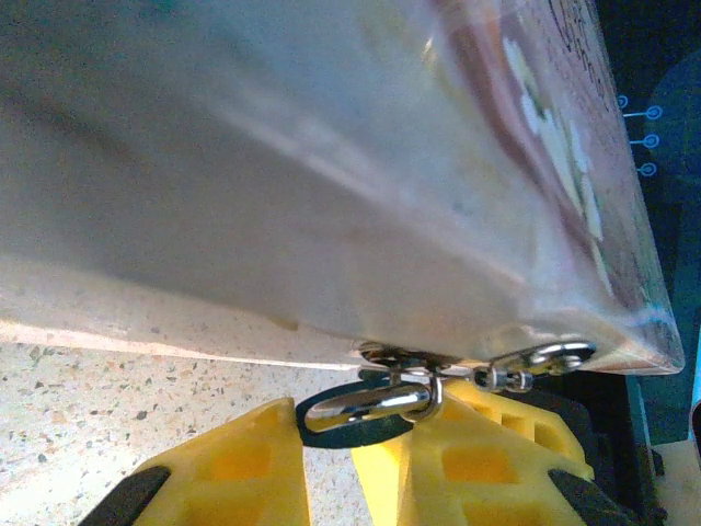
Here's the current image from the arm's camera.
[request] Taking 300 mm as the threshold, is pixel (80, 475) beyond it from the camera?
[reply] No
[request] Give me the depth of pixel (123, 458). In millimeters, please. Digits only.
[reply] 148
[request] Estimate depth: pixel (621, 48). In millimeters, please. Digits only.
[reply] 573
